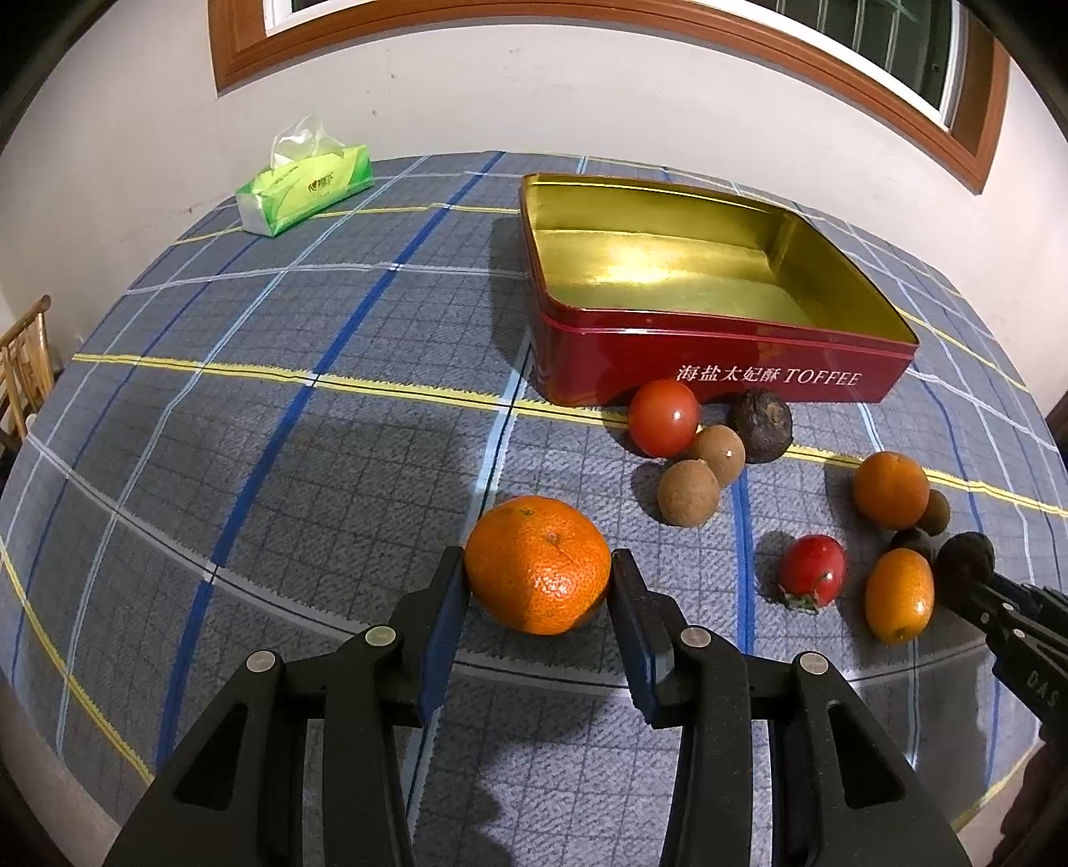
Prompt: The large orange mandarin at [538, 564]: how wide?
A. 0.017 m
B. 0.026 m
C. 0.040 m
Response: C. 0.040 m

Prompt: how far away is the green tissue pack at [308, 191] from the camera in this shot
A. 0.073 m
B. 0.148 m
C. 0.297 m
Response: C. 0.297 m

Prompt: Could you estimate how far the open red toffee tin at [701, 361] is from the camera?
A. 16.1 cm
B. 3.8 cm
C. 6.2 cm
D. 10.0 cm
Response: A. 16.1 cm

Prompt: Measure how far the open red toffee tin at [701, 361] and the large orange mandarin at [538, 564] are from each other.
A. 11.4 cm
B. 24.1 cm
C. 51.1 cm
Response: A. 11.4 cm

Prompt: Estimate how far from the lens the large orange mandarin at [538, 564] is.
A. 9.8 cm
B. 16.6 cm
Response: A. 9.8 cm

